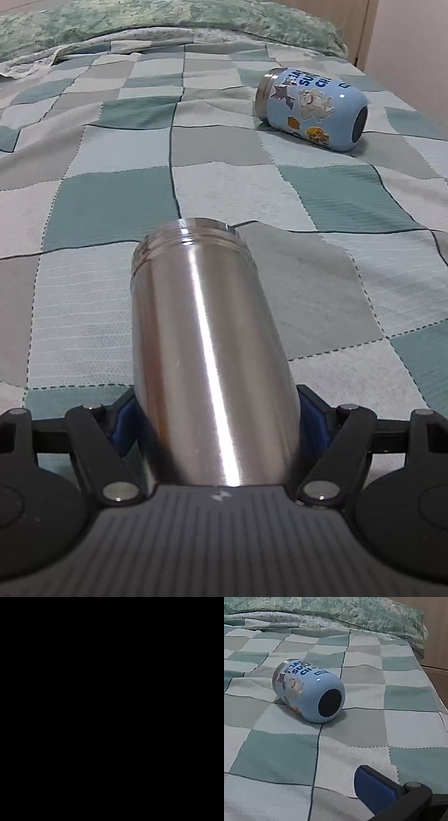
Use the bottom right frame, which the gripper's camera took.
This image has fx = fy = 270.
At what distance from the camera does the spot at pixel (x=226, y=801) appear (m)? Return JSON.
Answer: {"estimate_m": 0.250}
camera to the spot at pixel (x=350, y=720) distance pls
(Unit: m) Return JSON.
Answer: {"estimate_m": 0.429}
What's the straight distance from the folded quilt at pixel (x=266, y=602) over to the spot at pixel (x=264, y=663) (m)? Return JSON.
Answer: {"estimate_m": 0.430}
What is the direct line distance between the spot at pixel (x=226, y=801) and the spot at pixel (x=350, y=720) (m)? Return JSON.
Answer: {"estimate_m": 0.234}
Out of the folded quilt at pixel (x=266, y=602) and the spot at pixel (x=395, y=731), which is closer in? Return JSON.
Answer: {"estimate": "spot at pixel (x=395, y=731)"}
